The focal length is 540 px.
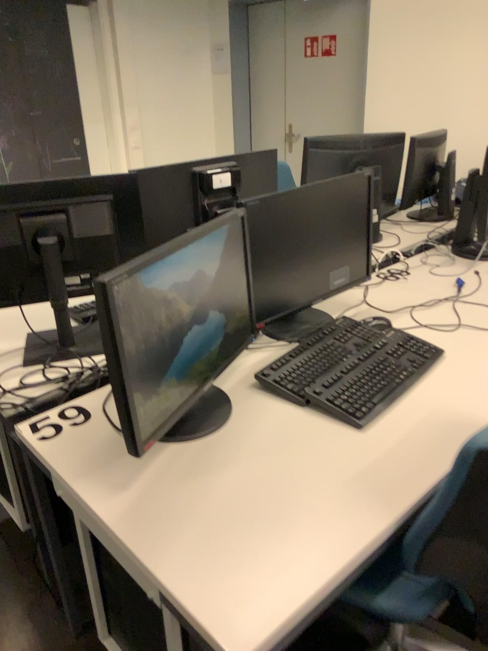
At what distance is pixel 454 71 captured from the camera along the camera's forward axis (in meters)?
3.18

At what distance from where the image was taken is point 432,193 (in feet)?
9.20

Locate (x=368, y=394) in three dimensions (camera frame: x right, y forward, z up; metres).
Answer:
(0.30, 1.30, -0.18)

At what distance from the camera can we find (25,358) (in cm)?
157

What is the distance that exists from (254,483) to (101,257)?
2.85ft

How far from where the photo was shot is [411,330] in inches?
65.4

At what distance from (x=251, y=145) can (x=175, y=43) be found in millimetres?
1022

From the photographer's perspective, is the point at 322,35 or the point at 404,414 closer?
the point at 404,414

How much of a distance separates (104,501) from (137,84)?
3.91 meters

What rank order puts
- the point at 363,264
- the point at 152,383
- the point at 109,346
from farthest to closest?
the point at 363,264 > the point at 152,383 > the point at 109,346

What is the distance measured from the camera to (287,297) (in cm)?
157

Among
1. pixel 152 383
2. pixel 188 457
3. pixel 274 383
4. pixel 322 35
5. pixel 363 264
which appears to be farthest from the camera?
pixel 322 35

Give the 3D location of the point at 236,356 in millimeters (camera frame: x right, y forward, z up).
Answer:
(-18, 1461, -102)

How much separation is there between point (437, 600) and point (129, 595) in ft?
2.17

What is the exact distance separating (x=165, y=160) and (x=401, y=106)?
2080mm

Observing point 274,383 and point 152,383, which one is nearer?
point 152,383

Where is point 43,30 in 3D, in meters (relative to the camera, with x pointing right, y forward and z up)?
(-1.39, 3.77, 2.01)

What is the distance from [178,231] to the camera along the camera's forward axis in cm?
175

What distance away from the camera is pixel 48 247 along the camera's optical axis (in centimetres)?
150

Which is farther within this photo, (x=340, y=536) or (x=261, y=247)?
(x=261, y=247)

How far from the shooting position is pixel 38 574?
1.77 meters

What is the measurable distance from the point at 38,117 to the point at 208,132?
1.58 meters

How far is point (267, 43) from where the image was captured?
4.40m
